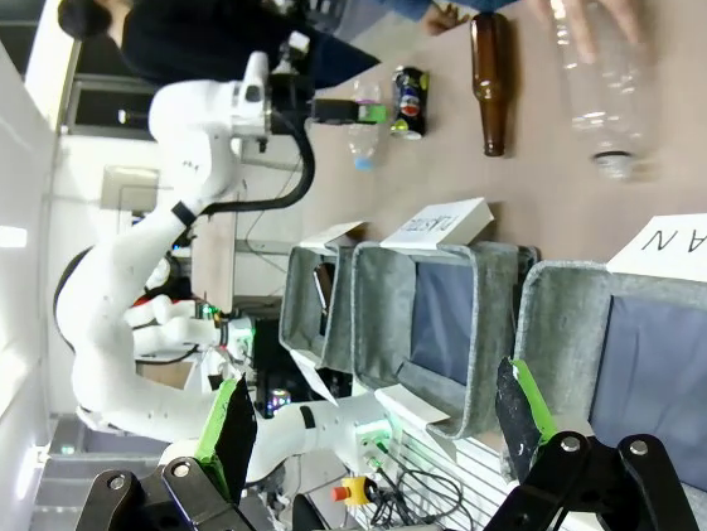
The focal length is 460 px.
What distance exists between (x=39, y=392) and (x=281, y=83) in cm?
547.6

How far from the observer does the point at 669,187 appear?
14.02 inches

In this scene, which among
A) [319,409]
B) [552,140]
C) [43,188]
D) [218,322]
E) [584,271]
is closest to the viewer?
[584,271]

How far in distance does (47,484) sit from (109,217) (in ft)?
11.096

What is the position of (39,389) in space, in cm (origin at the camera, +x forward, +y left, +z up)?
(441.7, 373.5, -145.0)

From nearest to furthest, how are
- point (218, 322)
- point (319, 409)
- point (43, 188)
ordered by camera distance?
point (319, 409) < point (218, 322) < point (43, 188)

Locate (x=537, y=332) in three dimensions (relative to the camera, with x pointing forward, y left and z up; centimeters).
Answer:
(41.0, -17.5, -6.3)

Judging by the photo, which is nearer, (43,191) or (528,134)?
(528,134)

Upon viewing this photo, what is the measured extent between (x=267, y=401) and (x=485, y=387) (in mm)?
2045

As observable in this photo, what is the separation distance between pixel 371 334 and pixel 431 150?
30.8cm

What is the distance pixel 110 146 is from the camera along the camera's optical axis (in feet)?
17.588

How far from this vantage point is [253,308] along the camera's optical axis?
7.353 ft

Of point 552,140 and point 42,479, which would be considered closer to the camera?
point 552,140

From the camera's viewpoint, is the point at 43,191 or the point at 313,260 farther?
the point at 43,191

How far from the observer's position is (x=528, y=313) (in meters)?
0.399

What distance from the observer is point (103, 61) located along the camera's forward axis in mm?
4998

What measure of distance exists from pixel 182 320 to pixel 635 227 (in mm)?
1941

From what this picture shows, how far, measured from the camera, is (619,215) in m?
0.410

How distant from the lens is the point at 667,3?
1.087 feet

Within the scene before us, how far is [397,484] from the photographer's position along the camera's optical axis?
946 millimetres

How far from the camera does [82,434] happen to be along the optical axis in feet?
15.554

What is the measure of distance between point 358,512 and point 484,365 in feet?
2.746

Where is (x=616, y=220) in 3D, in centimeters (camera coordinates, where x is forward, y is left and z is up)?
(41.2, -26.7, 4.7)
